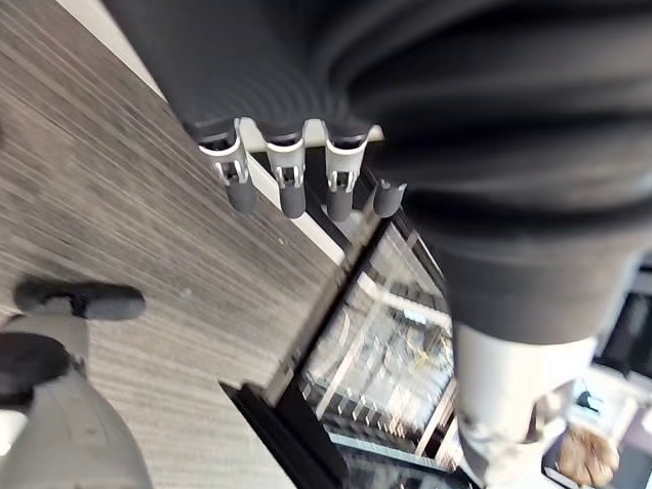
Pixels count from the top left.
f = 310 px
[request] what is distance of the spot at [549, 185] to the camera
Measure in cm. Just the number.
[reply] 6.8
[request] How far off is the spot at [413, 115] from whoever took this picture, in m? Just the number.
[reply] 0.073
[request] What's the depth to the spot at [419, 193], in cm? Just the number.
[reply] 9.2
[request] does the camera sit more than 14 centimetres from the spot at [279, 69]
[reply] no
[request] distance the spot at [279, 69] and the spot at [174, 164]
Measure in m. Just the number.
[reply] 0.661
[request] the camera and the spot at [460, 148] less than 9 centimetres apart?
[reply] yes
